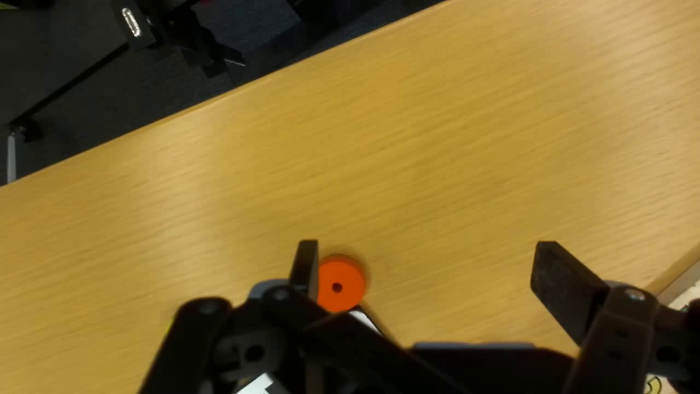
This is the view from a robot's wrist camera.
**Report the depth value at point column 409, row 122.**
243 mm.

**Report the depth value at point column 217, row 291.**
276 mm.

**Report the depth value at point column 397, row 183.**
253 mm.

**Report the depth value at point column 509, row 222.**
257 mm.

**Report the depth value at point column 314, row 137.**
248 mm.

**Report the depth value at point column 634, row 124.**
239 mm.

